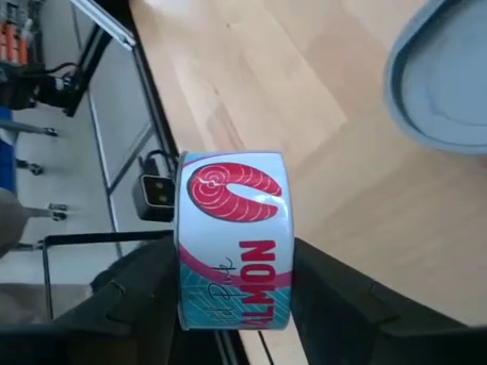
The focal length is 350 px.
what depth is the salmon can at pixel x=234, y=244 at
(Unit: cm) approx. 9.2 centimetres
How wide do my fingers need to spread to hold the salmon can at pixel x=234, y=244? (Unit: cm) approx. 3.2 centimetres
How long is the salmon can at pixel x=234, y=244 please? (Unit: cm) approx. 5.3 centimetres
